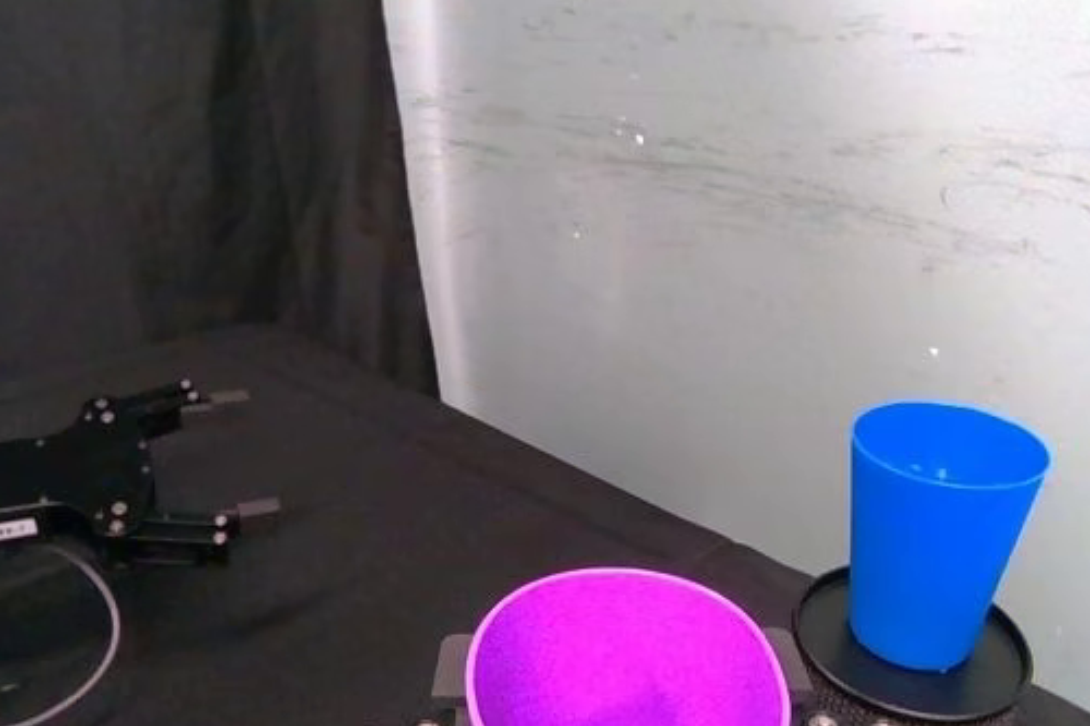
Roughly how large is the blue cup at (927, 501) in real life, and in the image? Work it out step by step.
Real size ≈ 9.5 cm
Edges: (868, 648), (966, 408)
Size in pixels = √((966 - 868)² + (648 - 408)²) = 259 px
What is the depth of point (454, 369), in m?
1.198
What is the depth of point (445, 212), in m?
1.105
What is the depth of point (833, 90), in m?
0.703
